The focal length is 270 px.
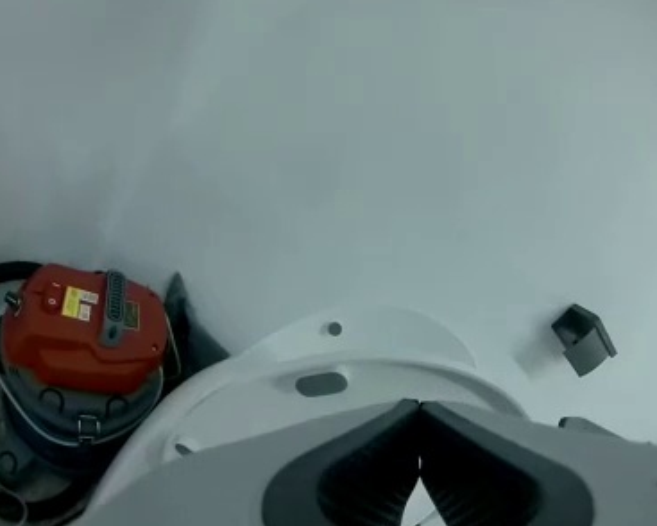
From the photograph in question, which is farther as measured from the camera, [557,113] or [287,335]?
[557,113]

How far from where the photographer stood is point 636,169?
428 mm

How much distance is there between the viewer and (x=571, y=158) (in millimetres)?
477

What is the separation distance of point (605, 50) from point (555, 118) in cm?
33.3

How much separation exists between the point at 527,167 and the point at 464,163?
16.6 centimetres

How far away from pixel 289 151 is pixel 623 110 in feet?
3.062

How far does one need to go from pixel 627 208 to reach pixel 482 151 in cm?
50.6

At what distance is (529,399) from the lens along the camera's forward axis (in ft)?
2.047

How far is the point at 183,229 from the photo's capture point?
69.1 centimetres

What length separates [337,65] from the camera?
552mm

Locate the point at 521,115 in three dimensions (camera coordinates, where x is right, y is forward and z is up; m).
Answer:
(0.435, 0.489, 0.371)

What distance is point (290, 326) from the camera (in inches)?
12.06

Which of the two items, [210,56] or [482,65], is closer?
[482,65]

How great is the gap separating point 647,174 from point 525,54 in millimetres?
532

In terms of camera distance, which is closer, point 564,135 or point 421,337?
point 421,337

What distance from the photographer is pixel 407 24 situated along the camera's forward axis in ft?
1.644

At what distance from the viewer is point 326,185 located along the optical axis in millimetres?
609

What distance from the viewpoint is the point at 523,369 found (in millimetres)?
608

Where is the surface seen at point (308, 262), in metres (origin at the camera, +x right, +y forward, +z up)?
(-0.046, 0.650, 0.002)

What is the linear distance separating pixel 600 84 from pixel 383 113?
24.80 inches

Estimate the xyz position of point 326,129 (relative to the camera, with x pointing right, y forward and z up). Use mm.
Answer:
(-16, 585, 295)
